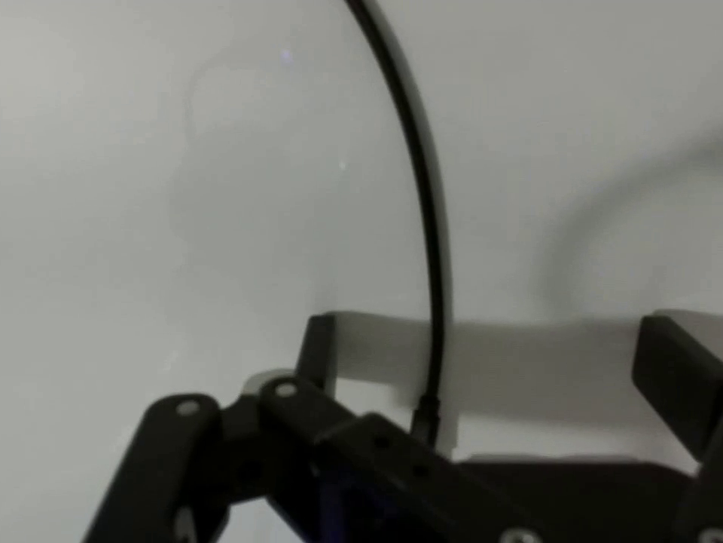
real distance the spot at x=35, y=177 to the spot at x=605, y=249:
160mm
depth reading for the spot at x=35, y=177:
150mm
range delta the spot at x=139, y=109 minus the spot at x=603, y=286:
-23mm
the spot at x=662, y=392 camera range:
142mm
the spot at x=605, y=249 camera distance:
163mm
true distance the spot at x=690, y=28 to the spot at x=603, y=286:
74mm
